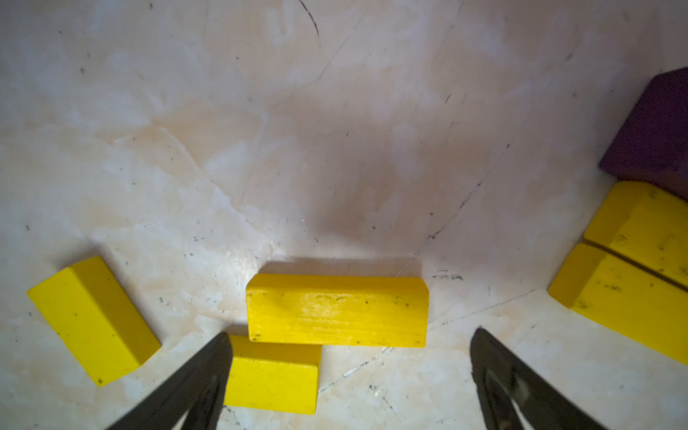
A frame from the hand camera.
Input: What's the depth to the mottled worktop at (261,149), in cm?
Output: 12.3 cm.
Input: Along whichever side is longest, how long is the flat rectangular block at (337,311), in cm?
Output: 9.0 cm.
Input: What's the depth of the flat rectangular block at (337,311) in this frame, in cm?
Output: 12.0 cm.
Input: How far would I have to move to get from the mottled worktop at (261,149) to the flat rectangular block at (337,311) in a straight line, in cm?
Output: 8.5 cm.
